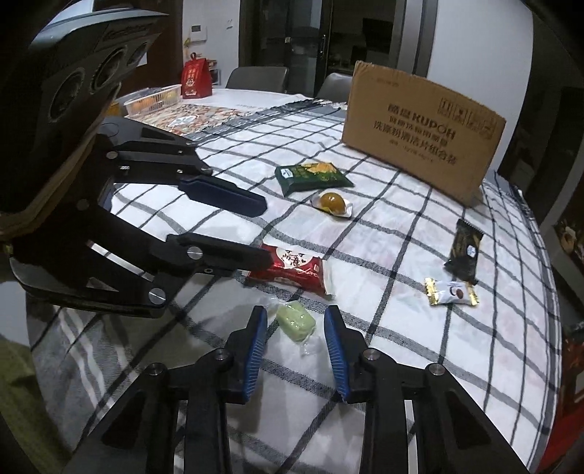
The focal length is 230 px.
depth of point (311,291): 16.4 cm
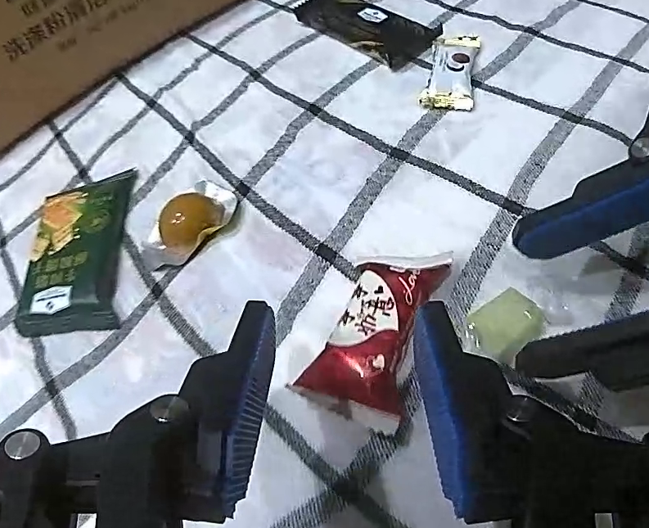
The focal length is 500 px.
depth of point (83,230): 20.8 cm
